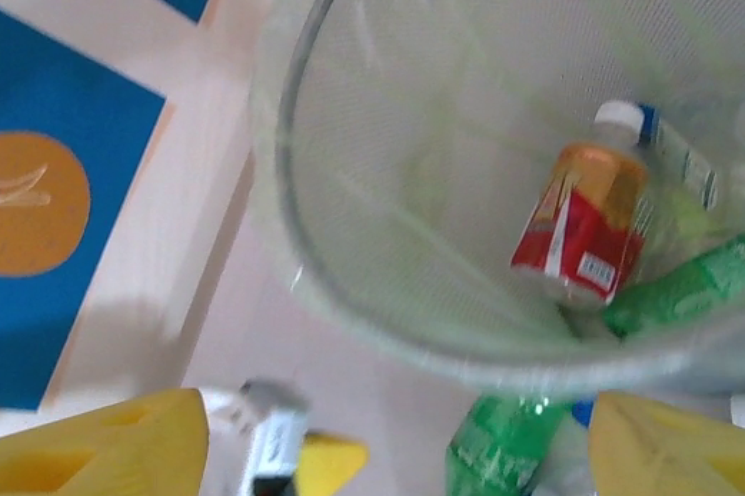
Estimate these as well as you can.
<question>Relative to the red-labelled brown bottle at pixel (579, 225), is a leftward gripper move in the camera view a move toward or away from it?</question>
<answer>away from</answer>
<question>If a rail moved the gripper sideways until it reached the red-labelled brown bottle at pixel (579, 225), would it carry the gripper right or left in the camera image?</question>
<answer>right</answer>
